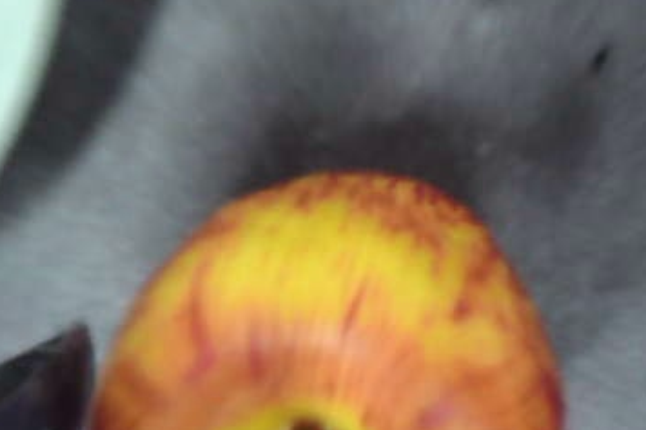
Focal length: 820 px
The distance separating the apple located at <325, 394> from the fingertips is 1.3 inches.
